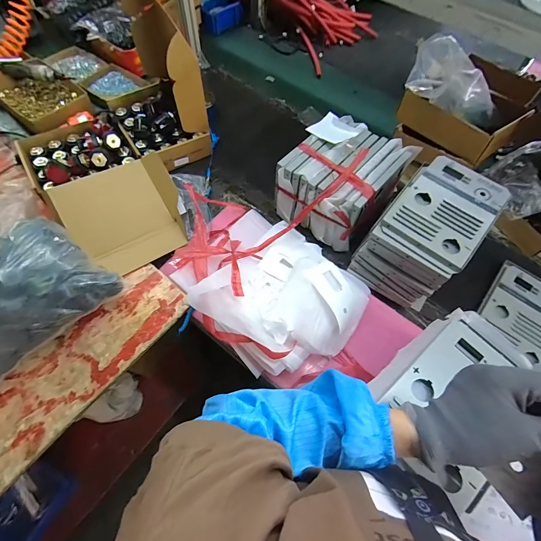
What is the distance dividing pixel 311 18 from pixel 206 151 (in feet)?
2.518

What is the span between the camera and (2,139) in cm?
90.1

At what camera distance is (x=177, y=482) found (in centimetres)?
19.4

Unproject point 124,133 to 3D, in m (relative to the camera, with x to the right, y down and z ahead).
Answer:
(-0.376, -0.354, 0.811)

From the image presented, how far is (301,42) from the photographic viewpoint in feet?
3.850

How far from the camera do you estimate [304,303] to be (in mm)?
608

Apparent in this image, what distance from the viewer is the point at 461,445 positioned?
260mm

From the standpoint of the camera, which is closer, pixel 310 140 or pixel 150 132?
pixel 310 140

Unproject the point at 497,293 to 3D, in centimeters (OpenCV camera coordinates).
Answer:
(51.2, 5.1, 70.7)

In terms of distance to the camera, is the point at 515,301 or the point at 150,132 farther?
the point at 150,132

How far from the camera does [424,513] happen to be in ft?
0.727

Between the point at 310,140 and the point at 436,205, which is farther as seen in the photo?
the point at 310,140

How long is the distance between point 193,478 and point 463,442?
0.218m

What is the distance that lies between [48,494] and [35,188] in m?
0.854

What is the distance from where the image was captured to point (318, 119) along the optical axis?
74.2cm

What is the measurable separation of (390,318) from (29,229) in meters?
0.740

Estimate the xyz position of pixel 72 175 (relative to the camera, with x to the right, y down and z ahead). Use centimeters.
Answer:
(-48.3, -23.3, 76.6)

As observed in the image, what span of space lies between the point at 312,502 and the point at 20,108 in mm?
1249

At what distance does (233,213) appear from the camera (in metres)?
0.789

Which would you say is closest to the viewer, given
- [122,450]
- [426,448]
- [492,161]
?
[426,448]

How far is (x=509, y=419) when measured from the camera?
25.6 centimetres

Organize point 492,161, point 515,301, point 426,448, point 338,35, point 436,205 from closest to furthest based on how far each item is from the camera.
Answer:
1. point 426,448
2. point 436,205
3. point 515,301
4. point 492,161
5. point 338,35

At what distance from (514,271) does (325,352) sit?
1.661 ft
